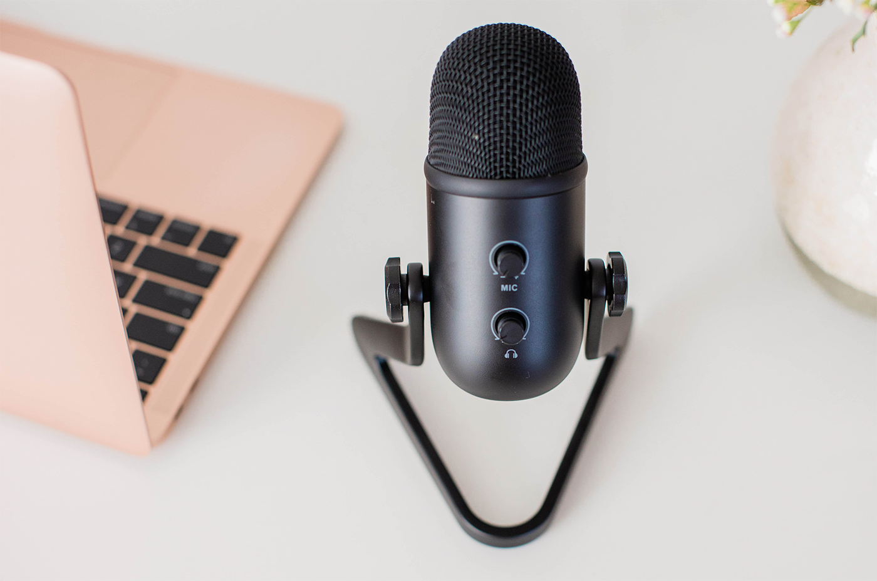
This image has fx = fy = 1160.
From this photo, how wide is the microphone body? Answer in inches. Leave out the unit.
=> 2.3
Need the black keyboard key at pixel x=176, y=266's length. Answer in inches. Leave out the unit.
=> 1.5
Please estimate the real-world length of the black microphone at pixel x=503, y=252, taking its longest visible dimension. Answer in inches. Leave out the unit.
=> 7.9
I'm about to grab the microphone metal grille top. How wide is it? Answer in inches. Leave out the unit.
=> 2.2
